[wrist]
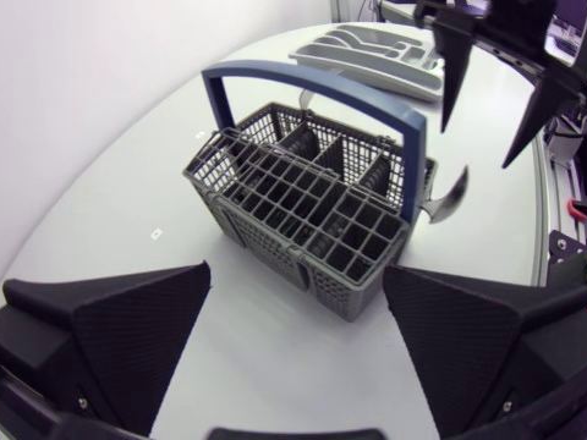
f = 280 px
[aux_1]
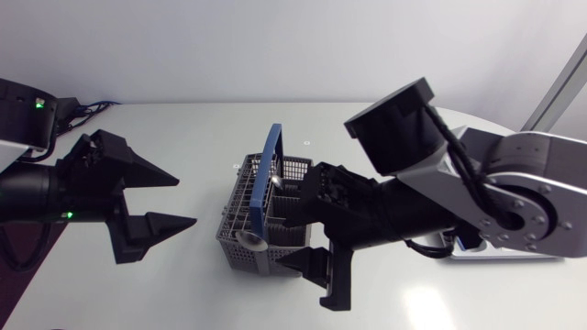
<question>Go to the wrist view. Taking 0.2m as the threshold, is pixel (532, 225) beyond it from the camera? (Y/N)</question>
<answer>Y</answer>
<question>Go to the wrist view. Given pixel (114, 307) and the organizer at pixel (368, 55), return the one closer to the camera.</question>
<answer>Pixel (114, 307)</answer>
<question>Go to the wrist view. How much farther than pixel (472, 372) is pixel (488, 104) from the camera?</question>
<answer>0.408m</answer>
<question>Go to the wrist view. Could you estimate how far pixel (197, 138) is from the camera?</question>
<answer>0.513m</answer>
